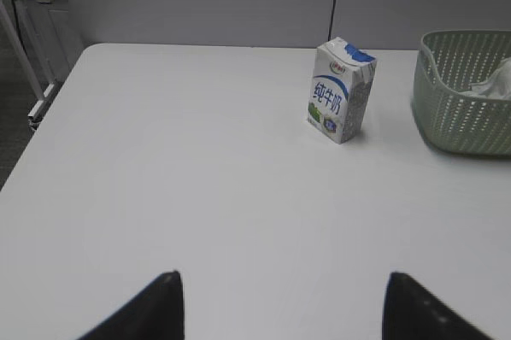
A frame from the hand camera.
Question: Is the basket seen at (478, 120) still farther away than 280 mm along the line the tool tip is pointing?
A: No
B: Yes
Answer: B

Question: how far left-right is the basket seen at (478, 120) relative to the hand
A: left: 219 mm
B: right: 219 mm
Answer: B

